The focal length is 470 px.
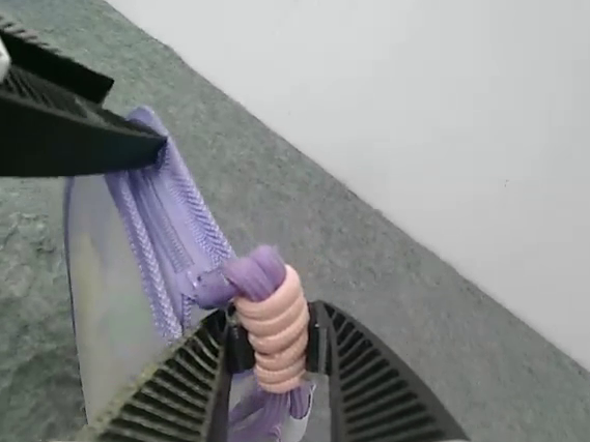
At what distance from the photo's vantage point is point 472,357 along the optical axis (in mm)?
477

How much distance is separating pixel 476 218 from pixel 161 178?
1.422 feet

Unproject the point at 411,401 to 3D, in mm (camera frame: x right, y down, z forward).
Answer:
(22, 34, 88)

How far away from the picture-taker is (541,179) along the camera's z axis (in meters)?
0.47

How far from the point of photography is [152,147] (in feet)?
0.54

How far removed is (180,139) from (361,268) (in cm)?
23.0

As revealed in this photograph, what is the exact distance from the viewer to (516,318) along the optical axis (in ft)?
1.83

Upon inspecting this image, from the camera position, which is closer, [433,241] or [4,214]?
[4,214]

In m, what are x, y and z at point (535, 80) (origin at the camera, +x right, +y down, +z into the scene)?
(0.223, -0.131, 0.426)

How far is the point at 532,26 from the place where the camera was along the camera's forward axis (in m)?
0.41

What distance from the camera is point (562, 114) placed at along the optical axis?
43.1cm

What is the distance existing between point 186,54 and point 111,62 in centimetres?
9.4

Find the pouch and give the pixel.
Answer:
(146, 227)

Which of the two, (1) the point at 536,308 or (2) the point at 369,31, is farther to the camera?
(1) the point at 536,308

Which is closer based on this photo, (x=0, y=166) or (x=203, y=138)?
(x=0, y=166)

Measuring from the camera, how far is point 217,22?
1.760 ft

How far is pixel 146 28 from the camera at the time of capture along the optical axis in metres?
0.58

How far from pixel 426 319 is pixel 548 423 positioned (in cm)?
16.1
